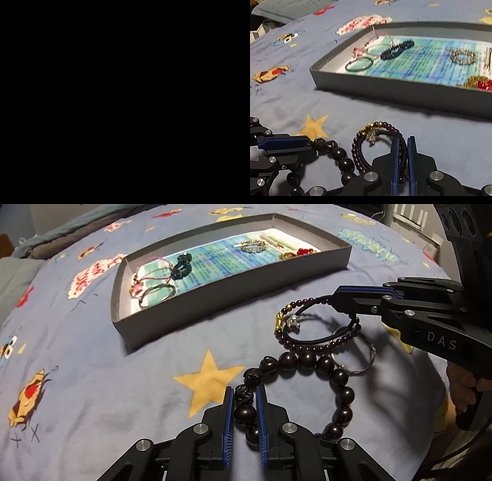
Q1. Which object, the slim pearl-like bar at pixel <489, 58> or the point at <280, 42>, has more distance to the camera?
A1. the point at <280, 42>

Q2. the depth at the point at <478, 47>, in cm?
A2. 24.4 cm

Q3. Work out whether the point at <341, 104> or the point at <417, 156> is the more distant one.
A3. the point at <341, 104>

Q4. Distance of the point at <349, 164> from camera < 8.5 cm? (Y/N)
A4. N

